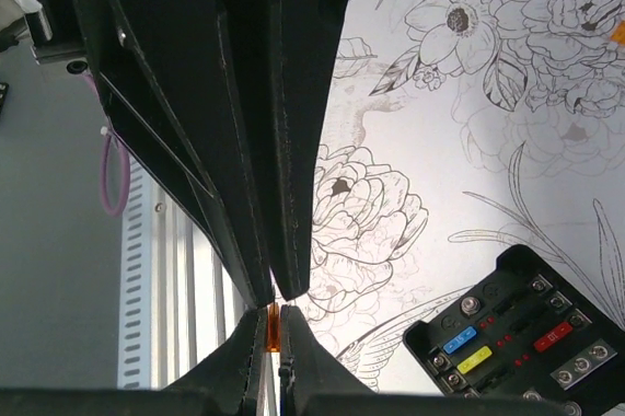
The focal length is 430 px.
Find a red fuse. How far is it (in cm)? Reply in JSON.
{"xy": [551, 337], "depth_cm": 21.3}
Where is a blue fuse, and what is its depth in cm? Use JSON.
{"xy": [453, 345], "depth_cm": 23.4}
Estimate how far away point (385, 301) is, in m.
0.293
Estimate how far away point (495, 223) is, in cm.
27.2
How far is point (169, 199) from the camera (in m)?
0.418
